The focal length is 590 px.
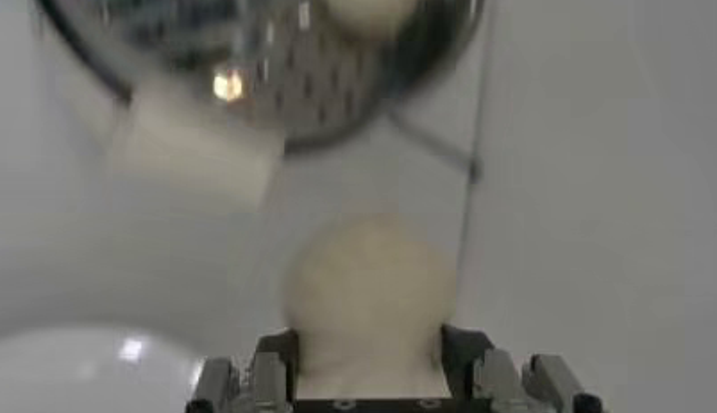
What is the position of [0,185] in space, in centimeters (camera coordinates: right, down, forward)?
(-27.0, -1.6, 43.6)

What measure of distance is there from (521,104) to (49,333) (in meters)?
0.498

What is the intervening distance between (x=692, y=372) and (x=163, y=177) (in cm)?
44.5

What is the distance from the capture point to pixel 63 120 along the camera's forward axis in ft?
1.522

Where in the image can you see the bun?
(369, 290)

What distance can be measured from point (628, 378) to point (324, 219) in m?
0.292

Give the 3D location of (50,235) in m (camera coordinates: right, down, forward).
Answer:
(-0.238, 0.022, 0.448)

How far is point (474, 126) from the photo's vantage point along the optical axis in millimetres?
662

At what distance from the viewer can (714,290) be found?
448 mm

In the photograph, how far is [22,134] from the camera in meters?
0.449

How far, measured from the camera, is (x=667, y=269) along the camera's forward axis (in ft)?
1.555

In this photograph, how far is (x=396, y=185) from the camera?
0.602 m

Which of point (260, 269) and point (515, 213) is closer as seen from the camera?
point (260, 269)

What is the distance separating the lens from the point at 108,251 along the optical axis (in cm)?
46.6

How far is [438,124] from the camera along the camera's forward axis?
63.8 cm

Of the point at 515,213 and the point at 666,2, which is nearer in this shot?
the point at 666,2

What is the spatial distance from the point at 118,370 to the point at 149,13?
0.271 metres

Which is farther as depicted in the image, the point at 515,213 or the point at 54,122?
the point at 515,213
